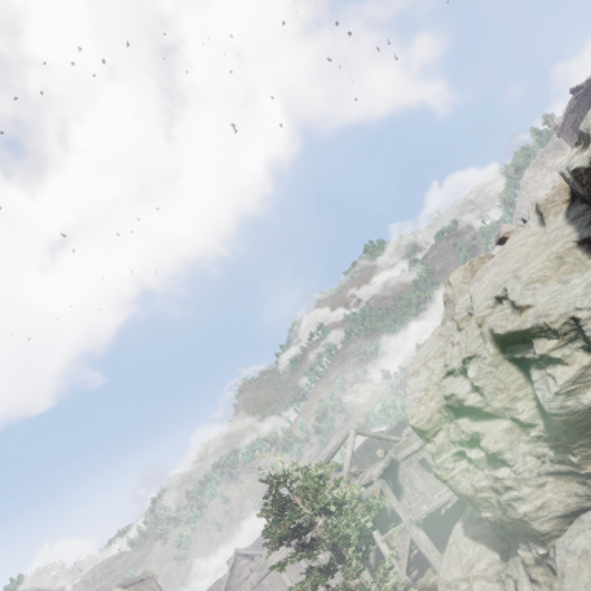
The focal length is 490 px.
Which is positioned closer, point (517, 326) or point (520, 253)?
point (517, 326)

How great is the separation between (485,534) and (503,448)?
389cm

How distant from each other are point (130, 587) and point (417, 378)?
27268 mm

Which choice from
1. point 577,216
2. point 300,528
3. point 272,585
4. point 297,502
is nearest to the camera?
point 577,216

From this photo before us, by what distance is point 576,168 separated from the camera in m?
5.46

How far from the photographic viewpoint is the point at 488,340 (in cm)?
721

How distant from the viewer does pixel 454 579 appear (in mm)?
9706

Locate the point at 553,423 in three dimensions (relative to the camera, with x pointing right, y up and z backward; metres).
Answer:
(3.59, -1.79, -6.47)

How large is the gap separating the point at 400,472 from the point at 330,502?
1122 centimetres

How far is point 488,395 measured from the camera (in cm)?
726

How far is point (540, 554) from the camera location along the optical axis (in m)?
6.93

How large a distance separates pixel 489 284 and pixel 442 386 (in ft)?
7.25

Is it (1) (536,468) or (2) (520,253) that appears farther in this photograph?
(2) (520,253)

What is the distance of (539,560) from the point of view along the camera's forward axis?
7196mm

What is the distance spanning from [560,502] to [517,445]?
943 millimetres

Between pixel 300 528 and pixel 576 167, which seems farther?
pixel 300 528

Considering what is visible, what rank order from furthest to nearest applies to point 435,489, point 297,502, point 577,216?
point 435,489 → point 297,502 → point 577,216

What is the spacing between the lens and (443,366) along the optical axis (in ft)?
29.1

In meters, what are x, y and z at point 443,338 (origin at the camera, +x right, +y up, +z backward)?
(2.96, -0.89, -9.49)

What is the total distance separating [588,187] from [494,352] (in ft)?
8.69

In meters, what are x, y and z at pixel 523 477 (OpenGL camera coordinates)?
(3.37, -2.69, -6.82)

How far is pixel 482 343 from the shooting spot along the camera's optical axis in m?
7.35

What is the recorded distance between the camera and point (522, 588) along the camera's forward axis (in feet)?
25.1
